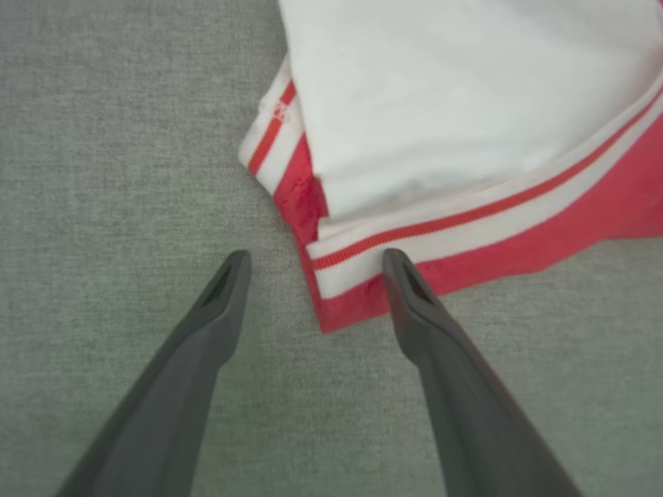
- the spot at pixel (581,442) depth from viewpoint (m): 0.128
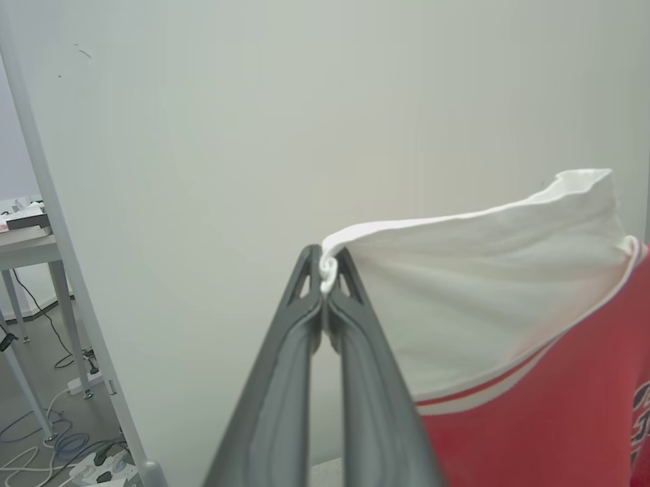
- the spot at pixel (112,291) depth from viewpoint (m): 0.538
